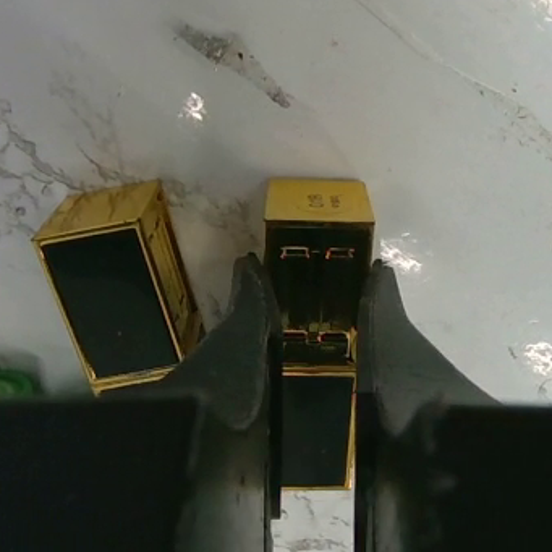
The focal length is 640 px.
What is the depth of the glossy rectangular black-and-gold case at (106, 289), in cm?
13.5
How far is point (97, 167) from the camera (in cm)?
14.4
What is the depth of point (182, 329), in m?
0.142
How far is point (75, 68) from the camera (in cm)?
13.6
